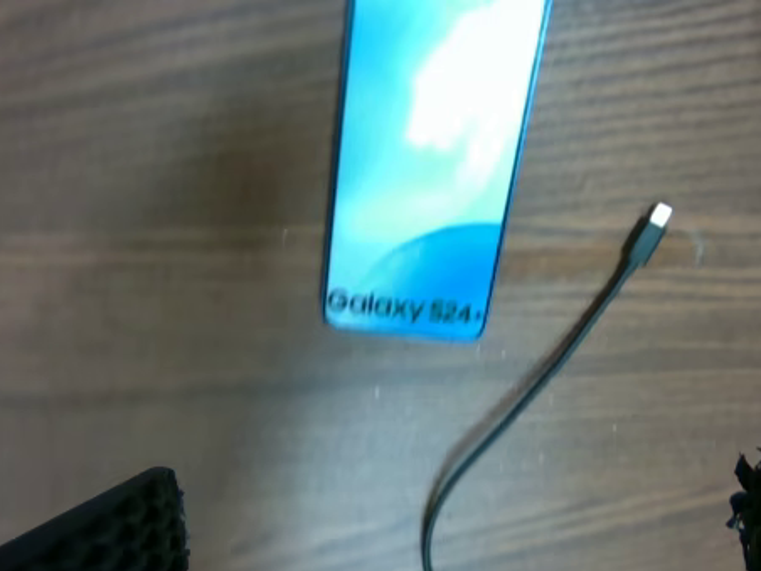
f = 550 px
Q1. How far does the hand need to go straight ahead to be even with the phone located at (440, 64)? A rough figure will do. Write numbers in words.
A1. One hundred sixty-one millimetres.

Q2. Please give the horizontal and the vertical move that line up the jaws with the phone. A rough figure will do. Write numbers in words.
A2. Two millimetres to the left and sixty-two millimetres up.

